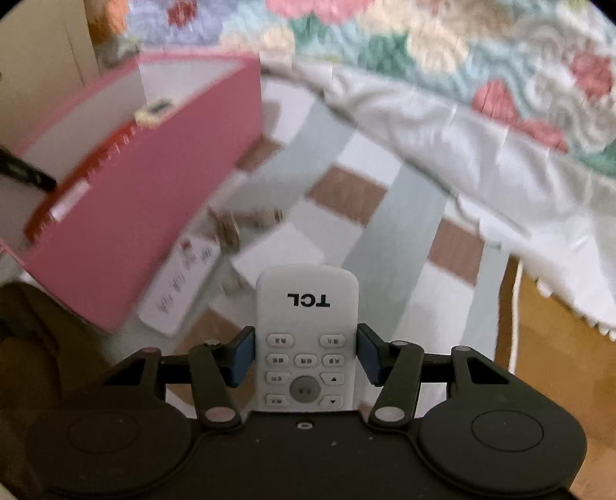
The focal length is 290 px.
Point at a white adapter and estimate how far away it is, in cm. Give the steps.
Position in the image: (275, 250)
Opposite edges: (234, 268), (312, 241)
Size in the image = √((312 - 234)² + (268 - 241)²) = 83 px
Physical size ≈ 6.2 cm
Depth = focal length · physical size / size in the image = 290 · 6.2 / 83 = 21.7 cm
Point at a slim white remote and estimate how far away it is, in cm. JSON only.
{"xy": [180, 287], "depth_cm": 21.3}
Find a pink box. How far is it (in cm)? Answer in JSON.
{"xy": [146, 215], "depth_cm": 18.9}
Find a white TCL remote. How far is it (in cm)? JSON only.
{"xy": [307, 342], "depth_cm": 12.6}
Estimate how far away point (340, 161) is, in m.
0.300
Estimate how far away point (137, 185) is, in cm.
16.8
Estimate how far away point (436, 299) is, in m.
0.226
